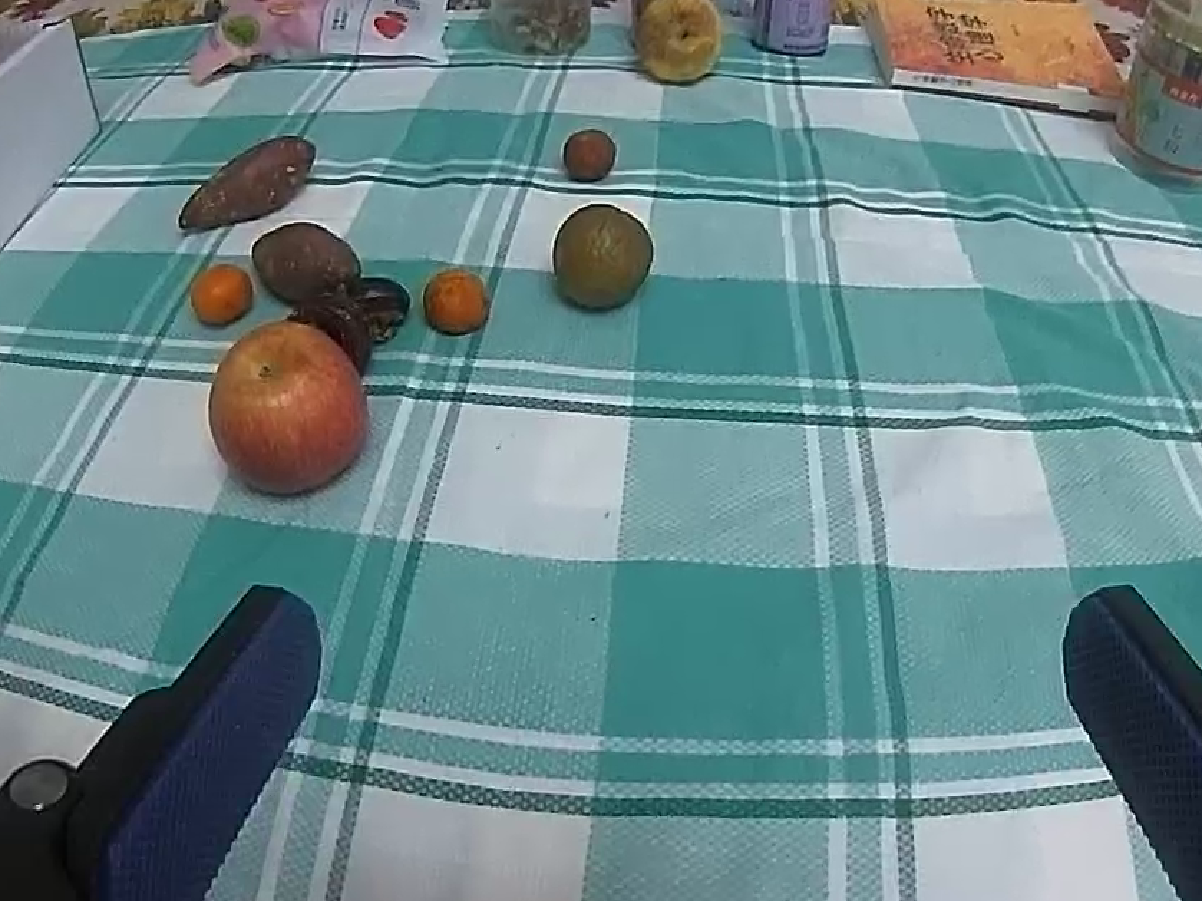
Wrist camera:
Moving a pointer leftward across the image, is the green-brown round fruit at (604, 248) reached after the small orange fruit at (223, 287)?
no

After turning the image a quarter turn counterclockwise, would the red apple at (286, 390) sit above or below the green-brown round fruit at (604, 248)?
below

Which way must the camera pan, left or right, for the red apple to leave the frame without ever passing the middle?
right

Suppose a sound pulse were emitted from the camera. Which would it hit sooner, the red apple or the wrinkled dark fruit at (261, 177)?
the red apple

